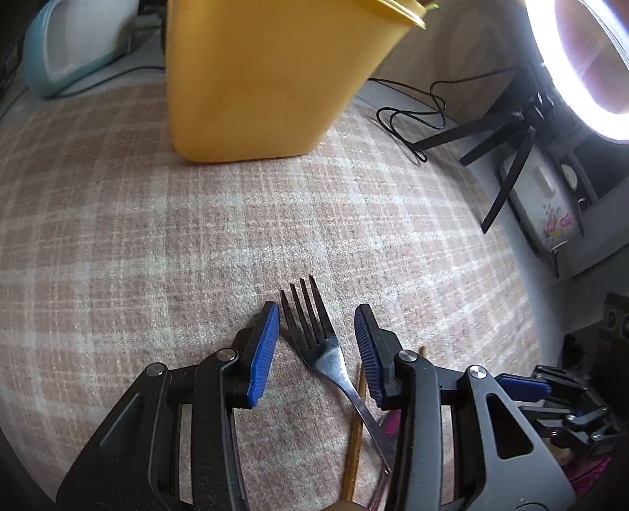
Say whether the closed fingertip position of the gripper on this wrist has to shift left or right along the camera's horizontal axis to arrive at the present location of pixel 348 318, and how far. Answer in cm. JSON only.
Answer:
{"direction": "right", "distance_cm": 2.1}

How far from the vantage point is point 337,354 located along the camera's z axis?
0.127 m

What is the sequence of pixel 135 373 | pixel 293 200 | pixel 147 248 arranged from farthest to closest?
pixel 293 200
pixel 147 248
pixel 135 373

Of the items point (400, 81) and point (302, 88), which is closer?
point (302, 88)

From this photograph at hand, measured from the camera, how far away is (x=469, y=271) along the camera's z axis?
0.217m

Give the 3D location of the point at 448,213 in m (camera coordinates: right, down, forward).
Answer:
(0.150, -0.041, 0.241)

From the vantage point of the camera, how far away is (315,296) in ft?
0.453

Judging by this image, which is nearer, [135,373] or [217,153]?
[135,373]

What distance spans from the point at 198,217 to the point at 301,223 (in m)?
0.066

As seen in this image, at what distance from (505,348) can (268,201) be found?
0.974 feet

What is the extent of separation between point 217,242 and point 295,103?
0.302 feet

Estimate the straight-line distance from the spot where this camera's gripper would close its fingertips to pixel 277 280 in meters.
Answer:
0.028

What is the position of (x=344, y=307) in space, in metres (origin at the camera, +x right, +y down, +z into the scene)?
(0.018, 0.036, 0.145)

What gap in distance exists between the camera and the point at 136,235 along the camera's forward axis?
11.0 cm

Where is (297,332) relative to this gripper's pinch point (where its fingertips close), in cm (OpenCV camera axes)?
(-1.0, 1.0, -0.6)

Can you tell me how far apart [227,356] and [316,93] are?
0.138 metres

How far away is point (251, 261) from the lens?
0.439 feet

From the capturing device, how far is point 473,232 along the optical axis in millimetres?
253

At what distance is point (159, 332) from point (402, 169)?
255 millimetres

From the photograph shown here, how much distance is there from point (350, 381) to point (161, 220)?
0.144 m

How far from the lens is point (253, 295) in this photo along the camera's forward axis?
0.127 meters

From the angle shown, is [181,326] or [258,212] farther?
[258,212]

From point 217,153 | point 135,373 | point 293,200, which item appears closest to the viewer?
point 135,373

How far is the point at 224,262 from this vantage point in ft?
0.417

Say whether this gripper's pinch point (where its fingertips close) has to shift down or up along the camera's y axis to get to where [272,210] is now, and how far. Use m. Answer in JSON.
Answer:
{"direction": "up", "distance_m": 0.060}

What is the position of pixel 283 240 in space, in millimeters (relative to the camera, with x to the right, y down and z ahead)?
(-20, -6, 147)

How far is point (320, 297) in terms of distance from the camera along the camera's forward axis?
138 mm
